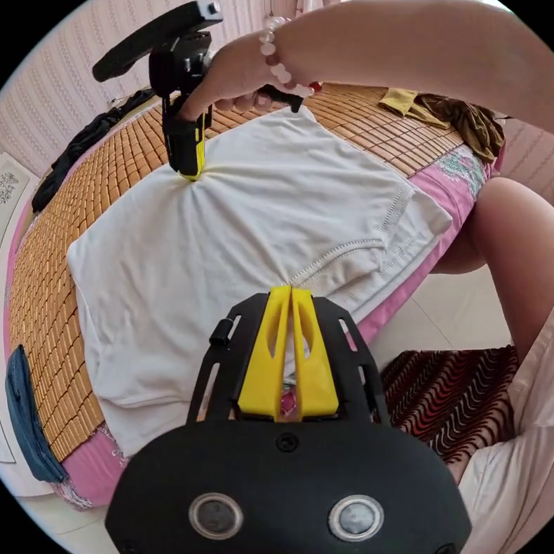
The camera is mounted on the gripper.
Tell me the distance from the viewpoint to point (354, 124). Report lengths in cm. 28.8 cm
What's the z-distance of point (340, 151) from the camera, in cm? 24.1 cm
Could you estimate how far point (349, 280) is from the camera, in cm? 18.3 cm
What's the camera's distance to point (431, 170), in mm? 234 mm
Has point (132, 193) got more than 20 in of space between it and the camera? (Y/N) N
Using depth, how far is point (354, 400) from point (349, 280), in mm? 139 mm
